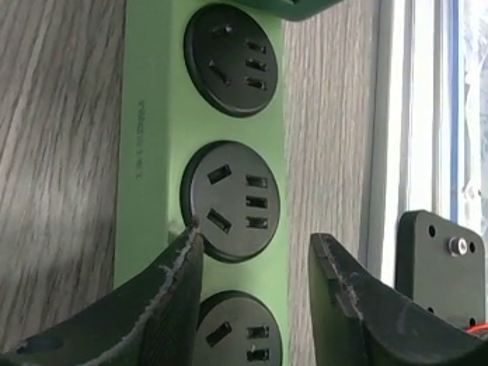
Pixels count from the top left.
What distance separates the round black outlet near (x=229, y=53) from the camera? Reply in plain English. I'd estimate 17.0cm.
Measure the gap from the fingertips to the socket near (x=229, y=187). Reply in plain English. Close to 2.0cm.
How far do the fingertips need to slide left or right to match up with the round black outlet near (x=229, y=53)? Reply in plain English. My estimate is 0.9cm to the left.
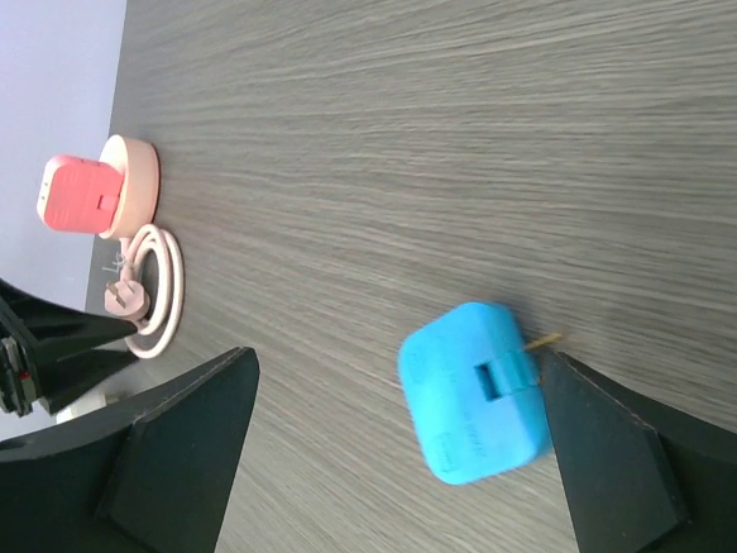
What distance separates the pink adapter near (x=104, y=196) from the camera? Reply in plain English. I'd estimate 43.3cm.
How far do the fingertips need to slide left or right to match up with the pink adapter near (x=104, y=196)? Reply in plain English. My estimate is 26.4cm to the left.
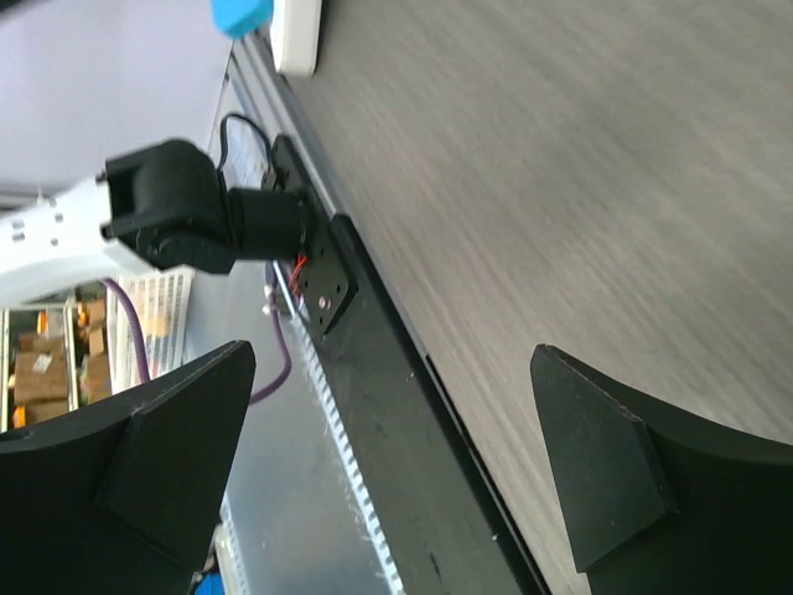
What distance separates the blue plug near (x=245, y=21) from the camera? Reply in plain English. I'd estimate 40.5cm.
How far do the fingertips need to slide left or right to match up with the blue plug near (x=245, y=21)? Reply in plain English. My estimate is 12.7cm to the left.
